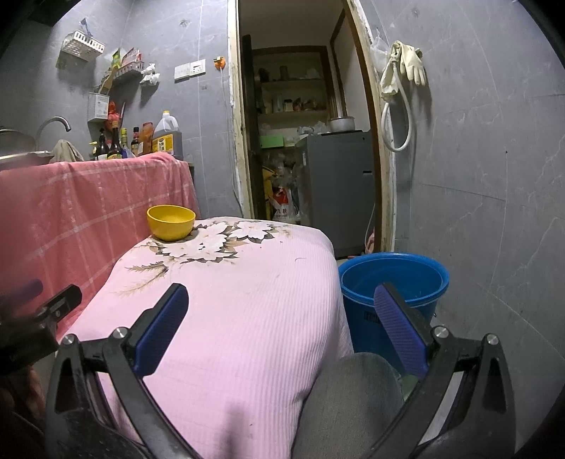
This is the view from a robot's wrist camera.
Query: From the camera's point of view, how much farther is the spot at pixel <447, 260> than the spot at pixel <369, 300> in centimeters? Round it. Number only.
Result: 34
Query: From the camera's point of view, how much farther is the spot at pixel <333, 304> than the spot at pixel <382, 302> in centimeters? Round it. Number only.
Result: 21
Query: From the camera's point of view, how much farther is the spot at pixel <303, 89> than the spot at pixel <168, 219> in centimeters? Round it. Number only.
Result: 142
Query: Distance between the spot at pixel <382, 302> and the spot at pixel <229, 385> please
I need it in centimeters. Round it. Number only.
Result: 15
